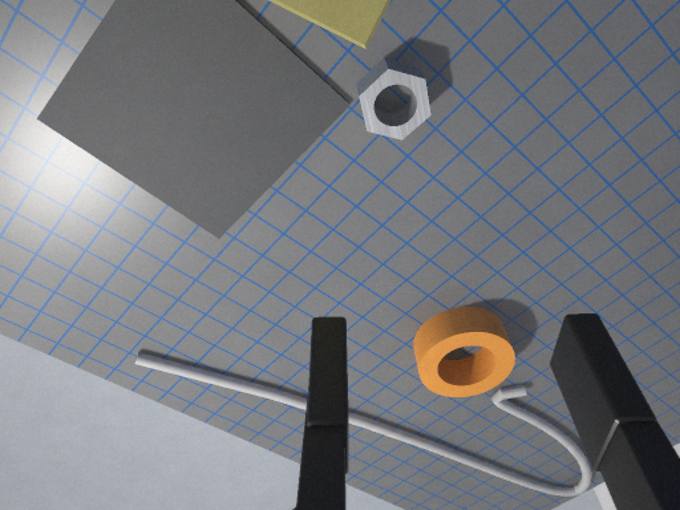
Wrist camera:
The estimated depth of the tile near column 193, row 104 from the camera is 219 millimeters.
Point column 485, row 142 is at a depth of 238 millimeters.
Looking at point column 282, row 372 and the nut near column 401, row 117, what sits nearer the lens is the nut near column 401, row 117.
Out of point column 35, row 117 and point column 141, row 367, closest to the camera is point column 35, row 117.
Of point column 39, row 498 and point column 405, row 142, the camera is farther from point column 39, row 498.
Along the camera's viewing axis, point column 190, row 295 is 281 millimeters out.
Measured point to point, the nut near column 401, row 117 and the tile near column 193, row 104 are 83 millimeters apart.
